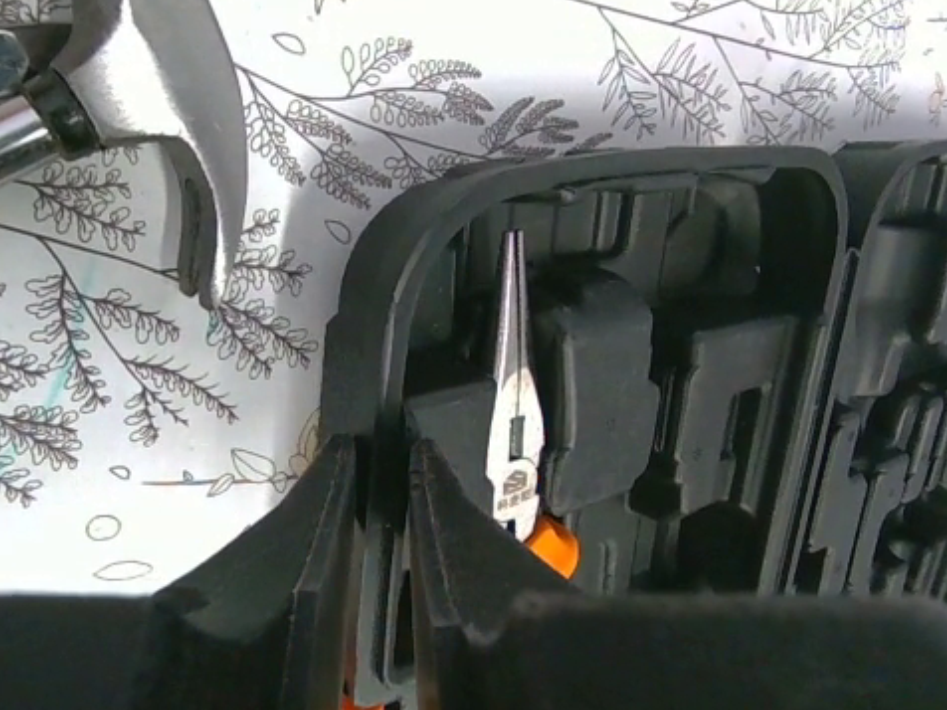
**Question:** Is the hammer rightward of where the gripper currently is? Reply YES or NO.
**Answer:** NO

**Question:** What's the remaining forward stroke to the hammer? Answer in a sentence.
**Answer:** In the gripper's forward direction, the gap from the tips to the hammer measures 23 mm.

